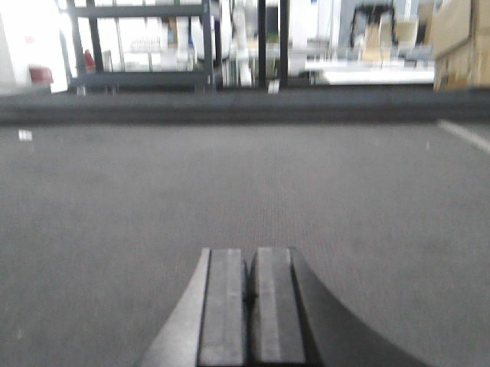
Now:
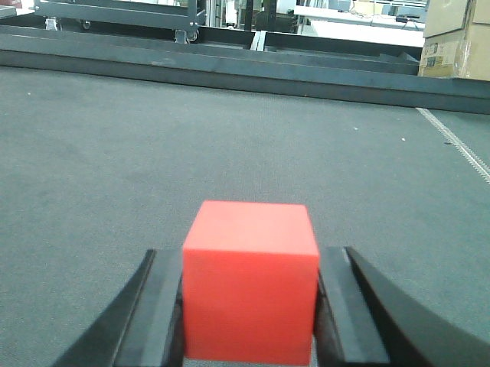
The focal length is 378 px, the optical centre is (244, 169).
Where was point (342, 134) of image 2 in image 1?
[364, 147]
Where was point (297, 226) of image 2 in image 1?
moved
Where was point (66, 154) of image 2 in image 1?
[96, 181]
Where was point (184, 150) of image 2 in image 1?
[207, 170]
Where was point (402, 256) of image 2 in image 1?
[442, 237]
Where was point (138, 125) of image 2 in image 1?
[162, 156]
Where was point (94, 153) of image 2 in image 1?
[122, 178]
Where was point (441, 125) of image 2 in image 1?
[465, 131]
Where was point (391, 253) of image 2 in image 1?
[430, 235]
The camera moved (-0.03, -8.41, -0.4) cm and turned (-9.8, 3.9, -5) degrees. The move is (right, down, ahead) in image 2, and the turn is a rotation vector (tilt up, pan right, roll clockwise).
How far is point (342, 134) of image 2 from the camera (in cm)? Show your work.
Match in image 1: (364, 147)
Lens distortion: small
Corrected for the turn = (364, 147) rotated by (9.8, -3.9, 5) degrees = (343, 92)
Shift in y = 92 - 134 = -42 px
Pixels from centre = 92 - 169 = -77 px
Depth = (focal length · move down - pixels from centre · move ahead) / shift = (378 · (-8.41) - (-77) · (-0.4)) / (-42) = (-3178.98 - 30.8) / (-42) = -3209.78 / (-42) = 76.4 cm
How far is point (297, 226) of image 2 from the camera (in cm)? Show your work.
Match in image 1: it moved, so can't triangulate
Estimated depth ≈ 10.1 cm
